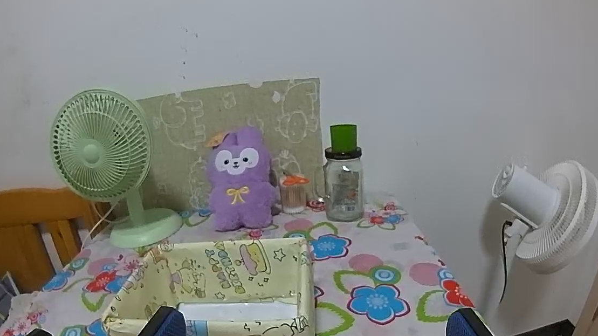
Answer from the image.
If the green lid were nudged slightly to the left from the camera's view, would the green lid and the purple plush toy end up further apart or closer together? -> closer together
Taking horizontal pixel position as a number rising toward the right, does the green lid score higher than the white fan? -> no
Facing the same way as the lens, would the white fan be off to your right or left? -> right
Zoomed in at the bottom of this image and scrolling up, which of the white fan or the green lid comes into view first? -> the white fan
